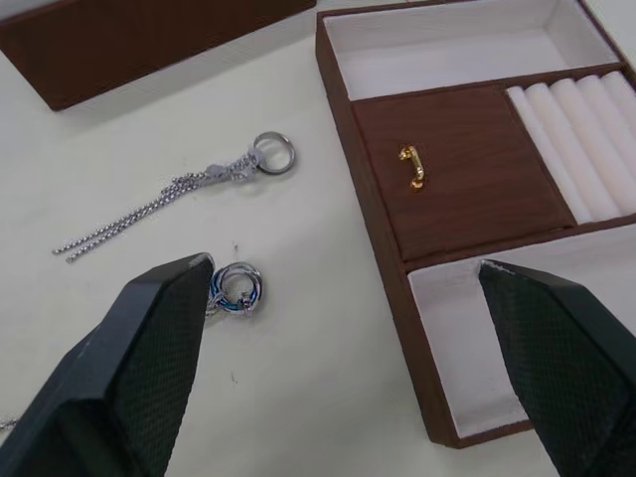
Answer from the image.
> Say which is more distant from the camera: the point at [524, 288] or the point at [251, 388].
the point at [251, 388]
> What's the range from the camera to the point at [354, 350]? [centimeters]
around 15.6 centimetres
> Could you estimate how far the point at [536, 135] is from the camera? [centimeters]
around 17.7 centimetres
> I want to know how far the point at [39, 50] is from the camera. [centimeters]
around 17.8 centimetres
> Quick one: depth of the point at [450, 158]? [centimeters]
around 16.7 centimetres
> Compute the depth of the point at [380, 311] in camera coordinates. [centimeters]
around 16.4 centimetres
